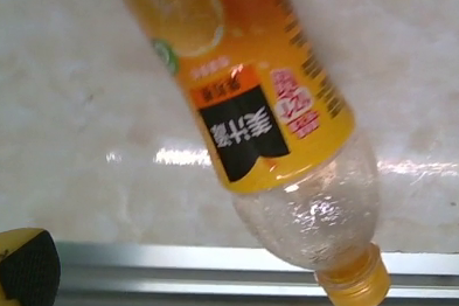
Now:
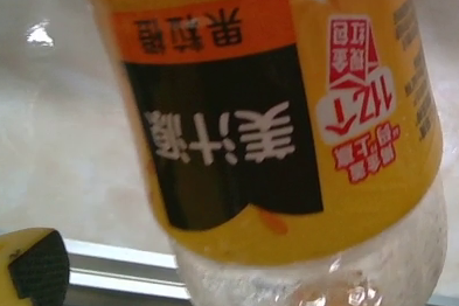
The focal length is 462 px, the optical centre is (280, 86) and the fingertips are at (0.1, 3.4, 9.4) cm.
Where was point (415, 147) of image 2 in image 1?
[329, 121]
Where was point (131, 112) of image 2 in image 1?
[204, 132]
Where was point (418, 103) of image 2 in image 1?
[328, 101]
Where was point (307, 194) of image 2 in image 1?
[281, 146]
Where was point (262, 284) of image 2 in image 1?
[275, 199]
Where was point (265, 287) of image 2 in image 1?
[277, 200]
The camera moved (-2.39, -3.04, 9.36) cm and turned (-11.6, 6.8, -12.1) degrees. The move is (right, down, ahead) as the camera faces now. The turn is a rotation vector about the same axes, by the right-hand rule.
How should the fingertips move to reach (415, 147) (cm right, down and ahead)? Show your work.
Match in image 1: (329, 121)
Lens distortion: small
Corrected for the turn = (329, 121) rotated by (11.6, -6.8, 12.1) degrees = (276, 31)
Disparity in x = 276 - 415 = -139 px
Pixels from centre = 276 - 280 = -4 px
Depth = (focal length * move right - pixels from centre * move ahead) / disparity = (462 * (-2.39) - (-4) * 9.36) / (-139) = (-1104.18 - (-37.44)) / (-139) = -1066.74 / (-139) = 7.7 cm
Right of the camera = (x - centre x) * depth / focal length = (415 - 280) * 7.7 / 462 = 2.2 cm
Down from the camera = (y - centre y) * depth / focal length = (147 - 86) * 7.7 / 462 = 1.0 cm
From the fingertips = (right, down, depth) - fingertips = (2.2, 1.0, 7.7) - (0.1, 3.4, 9.4) = (2.1, -2.4, -1.7) cm
Would closing now pinch that exact spot? no
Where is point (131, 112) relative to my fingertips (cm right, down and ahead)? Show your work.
Match in image 1: (204, 132)
Lens distortion: small
Corrected for the turn = (204, 132) rotated by (11.6, -6.8, 12.1) degrees = (148, 15)
Disparity in y = 15 - 112 = -97 px
Pixels from centre = 15 - 86 = -71 px
Depth = (focal length * move down - pixels from centre * move ahead) / disparity = (462 * (-3.04) - (-71) * 9.36) / (-97) = (-1404.48 - (-664.56)) / (-97) = -739.92 / (-97) = 7.6 cm
Right of the camera = (x - centre x) * depth / focal length = (131 - 280) * 7.6 / 462 = -2.5 cm
Down from the camera = (y - centre y) * depth / focal length = (112 - 86) * 7.6 / 462 = 0.4 cm
From the fingertips = (right, down, depth) - fingertips = (-2.5, 0.4, 7.6) - (0.1, 3.4, 9.4) = (-2.6, -3.0, -1.8) cm
Would closing now pinch that exact spot? no
